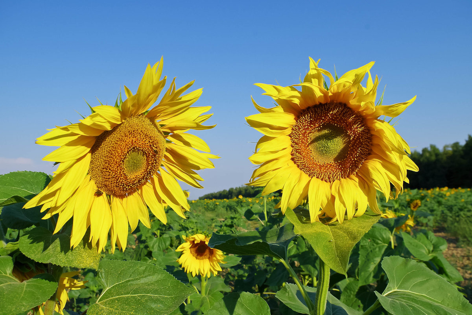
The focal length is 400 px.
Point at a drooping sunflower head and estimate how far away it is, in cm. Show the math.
Position in the image: (125, 162)
Endpoints: (56, 225), (200, 94)
Size in pixels = √((200 - 56)² + (225 - 94)²) = 195 px
Actual size ≈ 26.8 cm
Distance = focal length × actual size / size in pixels = 400 × 26.8 / 195 = 55.0 cm
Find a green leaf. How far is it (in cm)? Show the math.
Position in the image: (332, 236)
Endpoints: (285, 215), (358, 240)
Size in pixels = √((358 - 285)² + (240 - 215)²) = 77 px
Actual size ≈ 9.6 cm
Distance = focal length × actual size / size in pixels = 400 × 9.6 / 77 = 49.9 cm
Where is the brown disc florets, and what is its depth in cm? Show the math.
Position in the image: (329, 141)
Endpoints: (292, 145), (371, 137)
Size in pixels = √((371 - 292)² + (145 - 137)²) = 79 px
Actual size ≈ 12.2 cm
Distance = focal length × actual size / size in pixels = 400 × 12.2 / 79 = 61.8 cm
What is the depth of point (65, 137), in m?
0.489
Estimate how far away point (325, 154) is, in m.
0.627
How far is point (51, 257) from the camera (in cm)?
47.8
